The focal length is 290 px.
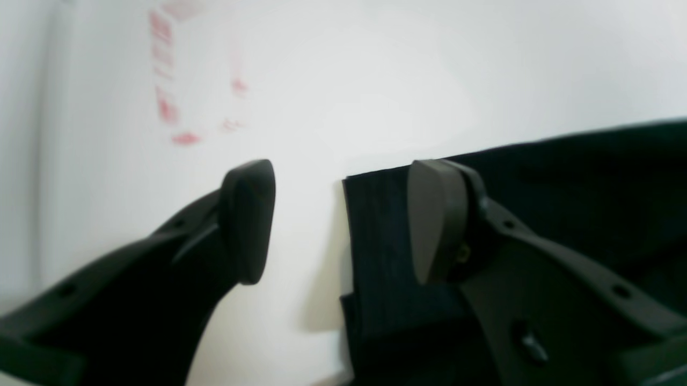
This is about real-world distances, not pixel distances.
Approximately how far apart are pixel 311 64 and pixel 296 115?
0.046 metres

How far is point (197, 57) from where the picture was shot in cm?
27.0

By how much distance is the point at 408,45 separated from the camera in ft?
0.735

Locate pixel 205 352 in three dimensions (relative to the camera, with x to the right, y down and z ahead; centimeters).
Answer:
(-10.6, 11.6, 21.5)

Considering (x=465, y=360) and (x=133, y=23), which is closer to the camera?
(x=465, y=360)

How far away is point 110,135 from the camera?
0.278 m

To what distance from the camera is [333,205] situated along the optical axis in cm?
21.5

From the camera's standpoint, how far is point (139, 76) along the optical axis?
0.931ft

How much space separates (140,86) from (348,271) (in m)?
0.269

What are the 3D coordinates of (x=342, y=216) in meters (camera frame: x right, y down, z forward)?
(-0.005, 0.015, 0.212)

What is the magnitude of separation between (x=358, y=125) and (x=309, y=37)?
0.093m

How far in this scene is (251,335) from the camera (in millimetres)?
210

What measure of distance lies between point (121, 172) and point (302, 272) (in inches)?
7.84

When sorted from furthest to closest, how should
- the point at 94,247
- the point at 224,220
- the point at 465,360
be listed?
the point at 94,247, the point at 465,360, the point at 224,220

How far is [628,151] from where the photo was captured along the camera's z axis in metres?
0.181

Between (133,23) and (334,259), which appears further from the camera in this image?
(133,23)

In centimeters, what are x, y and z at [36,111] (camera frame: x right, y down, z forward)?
(-38.6, -10.4, 35.2)

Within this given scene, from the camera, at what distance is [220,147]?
245 mm

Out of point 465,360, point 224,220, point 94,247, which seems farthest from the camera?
point 94,247

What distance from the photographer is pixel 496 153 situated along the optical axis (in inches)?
7.79

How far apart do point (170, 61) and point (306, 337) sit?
0.278 meters

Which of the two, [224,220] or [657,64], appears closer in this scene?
[224,220]

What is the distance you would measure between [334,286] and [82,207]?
0.253 m
